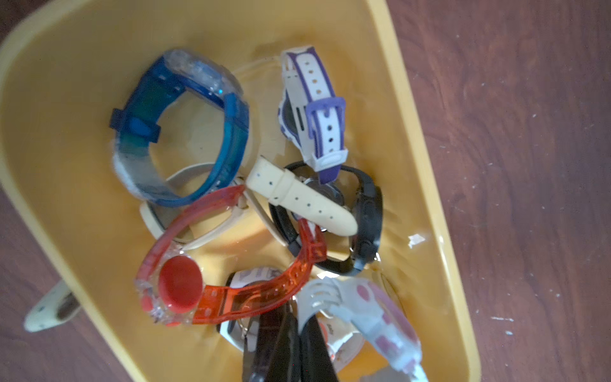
How much jaw opening does the red disc @ (180, 286) require in centimetres? Answer in JSON.
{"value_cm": 2.4}
Can you tell how far the purple-and-white perforated strap @ (317, 109) is from the camera in centimetres? Answer in JSON.
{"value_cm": 9.8}
What's the z-distance of the translucent blue watch @ (198, 125) from the camera in centimetres? Answer in JSON.
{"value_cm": 14.2}
the matte cream strap @ (304, 198) how wide
I need it in centimetres. Answer in JSON.
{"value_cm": 1.4}
What's the camera's distance to the black watch @ (367, 214) in centimetres? Answer in JSON.
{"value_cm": 11.5}
What is the length of the matte cream strap @ (304, 198) at its widest or tallest, whichever is longer in centimetres? Answer in JSON.
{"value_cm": 6.2}
